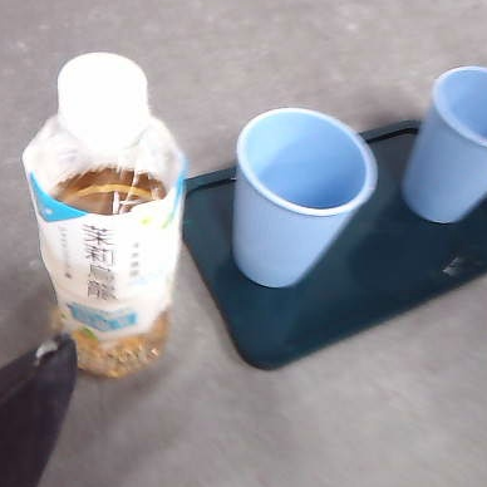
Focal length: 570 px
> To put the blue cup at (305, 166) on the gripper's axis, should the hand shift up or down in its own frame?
Down
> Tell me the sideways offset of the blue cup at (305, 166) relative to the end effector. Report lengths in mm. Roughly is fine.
Right by 11 mm
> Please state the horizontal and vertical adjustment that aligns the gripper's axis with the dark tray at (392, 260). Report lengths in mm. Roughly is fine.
Right by 81 mm, down by 122 mm
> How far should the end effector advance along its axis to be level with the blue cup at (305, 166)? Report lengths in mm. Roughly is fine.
About 271 mm
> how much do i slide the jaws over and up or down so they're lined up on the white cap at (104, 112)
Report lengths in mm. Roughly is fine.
Left by 66 mm, up by 33 mm
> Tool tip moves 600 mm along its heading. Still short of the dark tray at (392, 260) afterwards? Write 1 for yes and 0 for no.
0
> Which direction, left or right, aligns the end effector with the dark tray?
Right
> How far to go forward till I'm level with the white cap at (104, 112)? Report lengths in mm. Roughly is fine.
About 97 mm
